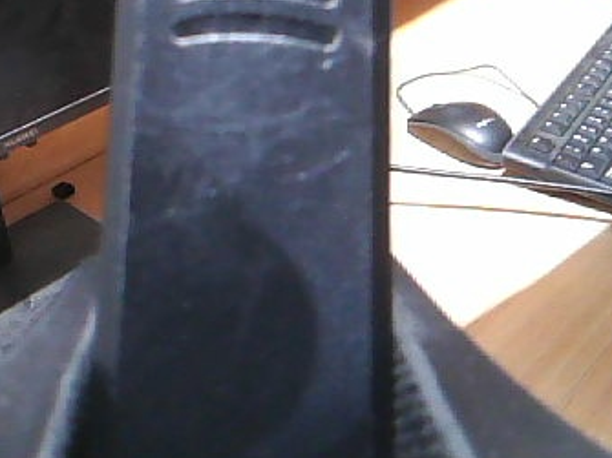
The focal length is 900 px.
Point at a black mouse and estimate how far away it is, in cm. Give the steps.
Pixel: (464, 130)
Endpoints: (426, 109), (503, 148)
Size in pixels = √((503 - 426)² + (148 - 109)²) = 86 px
Physical size ≈ 8.2 cm
Depth = focal length × physical size / size in pixels = 900 × 8.2 / 86 = 85.8 cm
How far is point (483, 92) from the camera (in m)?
0.92
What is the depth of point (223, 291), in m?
0.09
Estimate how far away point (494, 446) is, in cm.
7.2
